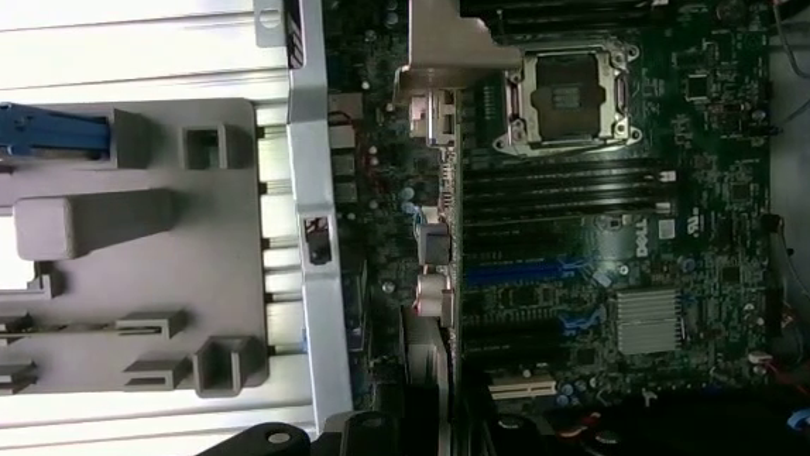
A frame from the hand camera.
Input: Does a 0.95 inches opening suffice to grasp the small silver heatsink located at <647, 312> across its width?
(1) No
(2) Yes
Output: 1
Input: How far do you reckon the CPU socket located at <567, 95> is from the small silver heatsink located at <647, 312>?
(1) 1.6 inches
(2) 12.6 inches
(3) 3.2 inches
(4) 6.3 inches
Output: 4
